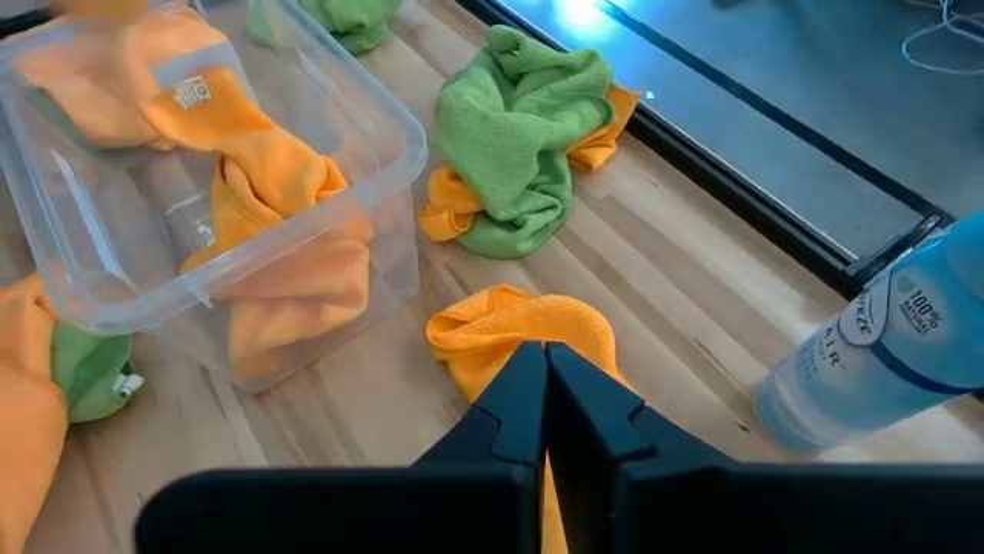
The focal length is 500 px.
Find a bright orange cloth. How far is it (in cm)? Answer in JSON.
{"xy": [33, 399], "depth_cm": 29.6}
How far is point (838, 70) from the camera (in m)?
1.94
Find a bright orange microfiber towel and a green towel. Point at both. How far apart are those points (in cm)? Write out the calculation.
Bright orange microfiber towel: at (503, 316), depth ≈ 35.8 cm
Green towel: at (525, 105), depth ≈ 42.7 cm
Gap in the image plane ≈ 17.6 cm
Depth gap = 42.7 − 35.8 = 6.9 cm
Straight-line distance = √(gap in the image plane² + depth gap²) = √(17.6² + 6.9²) = 18.9 cm
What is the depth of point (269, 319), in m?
0.29
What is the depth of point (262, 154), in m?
0.35
